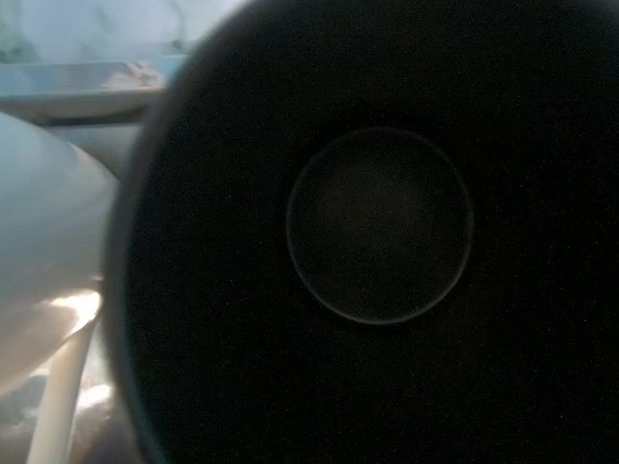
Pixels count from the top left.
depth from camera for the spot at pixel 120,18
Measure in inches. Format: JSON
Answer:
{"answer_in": 5.5}
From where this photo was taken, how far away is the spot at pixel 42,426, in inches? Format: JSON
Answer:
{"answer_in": 4.1}
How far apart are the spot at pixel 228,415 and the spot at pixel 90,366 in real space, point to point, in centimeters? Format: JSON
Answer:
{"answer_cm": 12.8}
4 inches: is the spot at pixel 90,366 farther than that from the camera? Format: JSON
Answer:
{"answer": true}
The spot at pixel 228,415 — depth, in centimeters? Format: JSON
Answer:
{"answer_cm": 6.2}
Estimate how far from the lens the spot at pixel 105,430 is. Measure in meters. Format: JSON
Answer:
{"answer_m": 0.162}
